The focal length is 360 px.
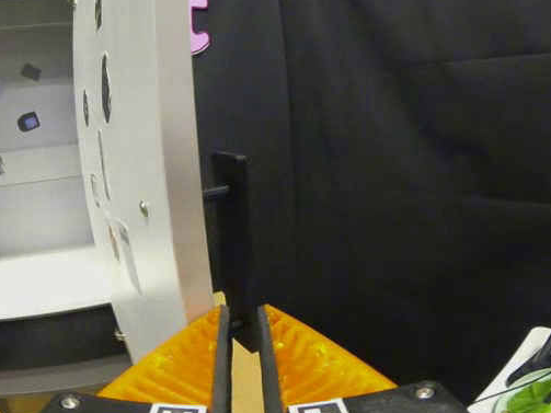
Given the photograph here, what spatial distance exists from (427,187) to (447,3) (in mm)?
523

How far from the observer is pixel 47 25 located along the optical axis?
20.93 inches

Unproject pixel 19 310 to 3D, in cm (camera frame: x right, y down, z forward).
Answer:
(-34.3, 18.1, 38.6)

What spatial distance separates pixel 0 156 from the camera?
543 mm

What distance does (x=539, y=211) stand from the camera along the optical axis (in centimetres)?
64.3

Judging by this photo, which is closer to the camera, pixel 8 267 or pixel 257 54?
pixel 8 267

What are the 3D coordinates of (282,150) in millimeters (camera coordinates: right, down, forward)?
(21, -188, 1049)

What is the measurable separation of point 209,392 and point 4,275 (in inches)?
23.59

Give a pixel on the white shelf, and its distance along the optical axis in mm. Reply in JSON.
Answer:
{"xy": [39, 289], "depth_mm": 453}

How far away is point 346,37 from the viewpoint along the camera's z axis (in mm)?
876

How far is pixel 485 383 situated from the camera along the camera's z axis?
787 millimetres

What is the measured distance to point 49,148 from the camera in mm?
603

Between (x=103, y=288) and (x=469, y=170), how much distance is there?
0.796 meters

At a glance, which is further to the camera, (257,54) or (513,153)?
(257,54)

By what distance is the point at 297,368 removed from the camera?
0.101 m

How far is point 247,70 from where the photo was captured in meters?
0.943

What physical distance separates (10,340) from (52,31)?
0.740 m

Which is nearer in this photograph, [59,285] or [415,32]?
[59,285]

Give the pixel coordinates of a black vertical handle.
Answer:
(231, 213)
